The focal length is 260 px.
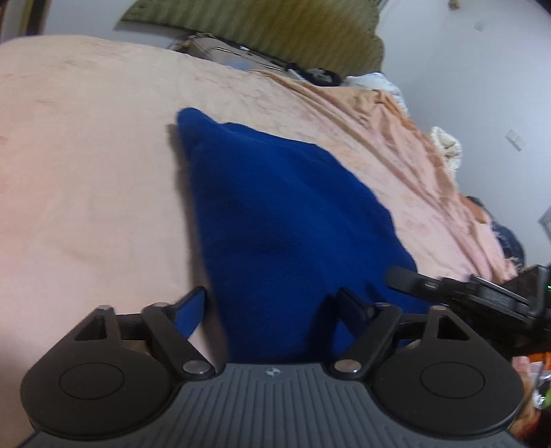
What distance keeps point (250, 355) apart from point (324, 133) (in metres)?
0.486

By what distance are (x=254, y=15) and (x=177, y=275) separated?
5.064 ft

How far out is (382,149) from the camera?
589 millimetres

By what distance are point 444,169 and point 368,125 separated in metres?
0.302

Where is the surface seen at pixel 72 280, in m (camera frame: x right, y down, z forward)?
(-0.113, 0.029, 0.112)

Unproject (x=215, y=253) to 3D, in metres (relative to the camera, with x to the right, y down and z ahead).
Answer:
(-0.035, 0.015, 0.157)

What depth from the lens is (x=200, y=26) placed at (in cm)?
102.2

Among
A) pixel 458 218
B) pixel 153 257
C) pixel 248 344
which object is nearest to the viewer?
pixel 248 344

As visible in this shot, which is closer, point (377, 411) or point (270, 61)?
point (377, 411)

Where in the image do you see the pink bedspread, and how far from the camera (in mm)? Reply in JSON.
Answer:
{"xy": [85, 172], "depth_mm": 163}

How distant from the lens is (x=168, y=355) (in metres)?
0.063

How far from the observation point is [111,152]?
0.190 m

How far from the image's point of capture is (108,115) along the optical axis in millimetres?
223

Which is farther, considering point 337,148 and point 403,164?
point 403,164

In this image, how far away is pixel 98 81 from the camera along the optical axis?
262mm

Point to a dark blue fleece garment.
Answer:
(275, 206)

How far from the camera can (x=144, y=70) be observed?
351 mm

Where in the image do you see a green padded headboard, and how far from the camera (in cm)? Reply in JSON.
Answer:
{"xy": [275, 30], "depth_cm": 121.0}

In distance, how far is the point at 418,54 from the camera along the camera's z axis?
1703 mm

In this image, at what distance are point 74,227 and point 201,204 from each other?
0.302 feet
